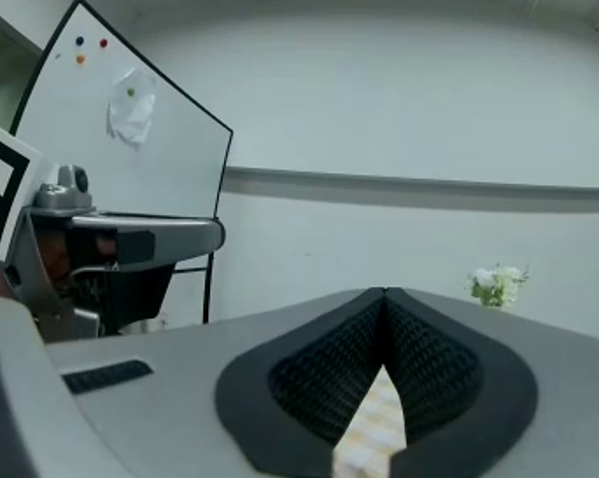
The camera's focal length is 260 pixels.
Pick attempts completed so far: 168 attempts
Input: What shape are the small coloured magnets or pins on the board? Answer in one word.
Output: Round
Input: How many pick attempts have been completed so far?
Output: So far, 168 pick attempts have been completed.
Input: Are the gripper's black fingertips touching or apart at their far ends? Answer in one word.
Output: Touching
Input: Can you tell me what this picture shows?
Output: A grey gripper with black textured fingers is seen up close in a room with pale walls, a whiteboard, another piece of grey equipment on the left and some white flowers on the right.
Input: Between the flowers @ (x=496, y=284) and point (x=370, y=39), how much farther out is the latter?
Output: 0.91 metres
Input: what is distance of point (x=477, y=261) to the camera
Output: 1.40 metres
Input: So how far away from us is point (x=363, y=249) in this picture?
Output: 1.62 metres
